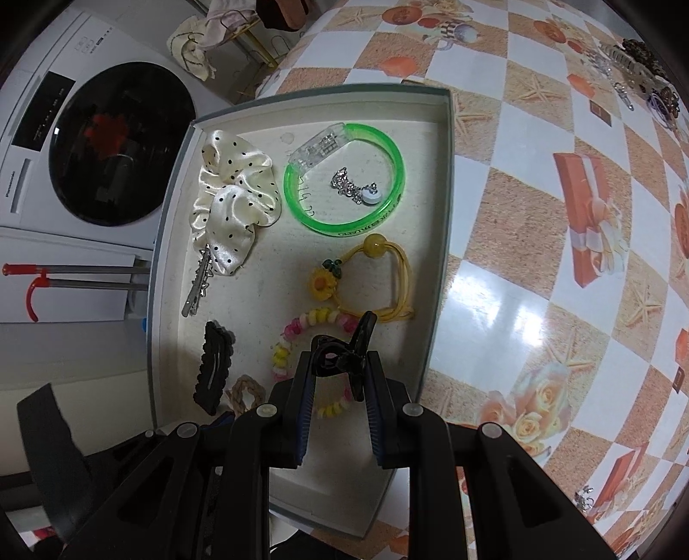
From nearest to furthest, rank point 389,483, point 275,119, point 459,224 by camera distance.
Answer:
point 389,483, point 459,224, point 275,119

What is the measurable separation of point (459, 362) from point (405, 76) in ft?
0.692

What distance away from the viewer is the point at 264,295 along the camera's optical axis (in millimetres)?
175

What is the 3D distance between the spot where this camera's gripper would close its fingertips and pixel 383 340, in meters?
0.035

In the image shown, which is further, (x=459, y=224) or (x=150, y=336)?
(x=150, y=336)

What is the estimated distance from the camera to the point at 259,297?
0.580 feet

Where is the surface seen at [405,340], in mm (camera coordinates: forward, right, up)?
(147, 39, -27)

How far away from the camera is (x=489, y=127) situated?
0.132 m

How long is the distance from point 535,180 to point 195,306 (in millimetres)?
267

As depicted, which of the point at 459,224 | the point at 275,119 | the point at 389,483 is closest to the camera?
the point at 389,483

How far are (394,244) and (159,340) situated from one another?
204mm

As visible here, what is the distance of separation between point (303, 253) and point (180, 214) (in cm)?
12.5

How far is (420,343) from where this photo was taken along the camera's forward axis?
0.144 meters

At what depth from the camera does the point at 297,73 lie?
18.0 cm

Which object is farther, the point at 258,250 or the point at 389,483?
the point at 258,250

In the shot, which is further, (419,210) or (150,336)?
(150,336)

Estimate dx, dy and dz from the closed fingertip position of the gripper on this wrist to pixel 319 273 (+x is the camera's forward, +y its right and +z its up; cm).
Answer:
(2.6, -1.1, 4.8)

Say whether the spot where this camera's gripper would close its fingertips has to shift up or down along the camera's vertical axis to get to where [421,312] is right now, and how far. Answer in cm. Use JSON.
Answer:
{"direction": "up", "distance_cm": 2.6}

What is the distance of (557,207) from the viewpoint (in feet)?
0.389

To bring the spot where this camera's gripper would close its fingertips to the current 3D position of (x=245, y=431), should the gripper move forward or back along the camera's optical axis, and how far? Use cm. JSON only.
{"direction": "back", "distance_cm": 6.6}

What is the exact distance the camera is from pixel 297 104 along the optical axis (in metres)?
0.150

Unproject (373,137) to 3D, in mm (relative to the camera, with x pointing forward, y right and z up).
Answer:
(144, 23, 98)

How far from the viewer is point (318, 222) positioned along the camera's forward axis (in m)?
0.149

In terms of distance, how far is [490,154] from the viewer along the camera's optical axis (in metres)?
0.133

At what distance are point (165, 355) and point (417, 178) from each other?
24.6cm

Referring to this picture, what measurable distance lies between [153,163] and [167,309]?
0.683m

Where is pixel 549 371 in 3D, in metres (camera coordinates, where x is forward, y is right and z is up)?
(0.119, 0.130, -0.047)
